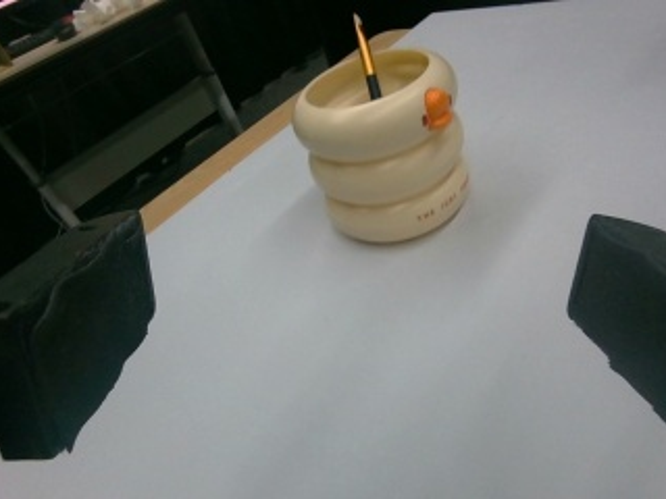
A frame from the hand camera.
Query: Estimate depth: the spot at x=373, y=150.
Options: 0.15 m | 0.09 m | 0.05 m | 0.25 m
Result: 0.25 m
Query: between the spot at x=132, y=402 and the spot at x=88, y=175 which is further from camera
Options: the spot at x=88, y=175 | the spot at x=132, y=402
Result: the spot at x=88, y=175
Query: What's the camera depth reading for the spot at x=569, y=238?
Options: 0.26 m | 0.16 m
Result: 0.26 m
